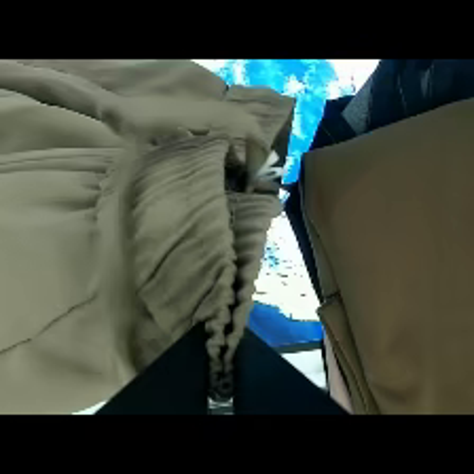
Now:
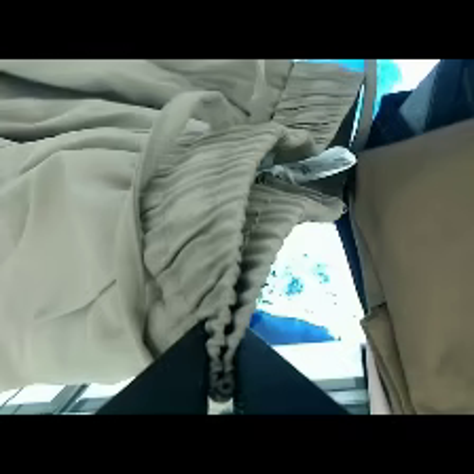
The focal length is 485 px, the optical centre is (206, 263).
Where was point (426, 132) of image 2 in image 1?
[368, 132]
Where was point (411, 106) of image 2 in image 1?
[353, 110]
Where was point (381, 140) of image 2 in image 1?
[327, 141]
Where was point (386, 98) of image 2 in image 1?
[329, 104]
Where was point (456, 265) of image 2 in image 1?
[399, 253]
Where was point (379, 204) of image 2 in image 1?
[329, 199]
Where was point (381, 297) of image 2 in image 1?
[335, 286]
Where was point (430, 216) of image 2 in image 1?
[374, 209]
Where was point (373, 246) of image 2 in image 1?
[325, 238]
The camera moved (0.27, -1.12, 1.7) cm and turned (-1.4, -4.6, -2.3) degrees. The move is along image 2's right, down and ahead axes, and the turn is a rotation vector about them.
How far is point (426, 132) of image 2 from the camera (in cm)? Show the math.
Match in image 1: (368, 132)
Lens distortion: small
With the camera's turn undone = (368, 132) rotated by (1.4, 4.6, 2.3) degrees = (420, 123)
Disparity in y = 123 - 132 = -9 px, too small to triangulate
Depth ≈ 33.8 cm
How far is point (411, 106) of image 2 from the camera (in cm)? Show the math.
Match in image 1: (353, 110)
Lens distortion: small
With the camera's turn undone = (353, 110) rotated by (1.4, 4.6, 2.3) degrees = (405, 99)
Disparity in y = 99 - 106 = -7 px, too small to triangulate
Depth ≈ 35.1 cm
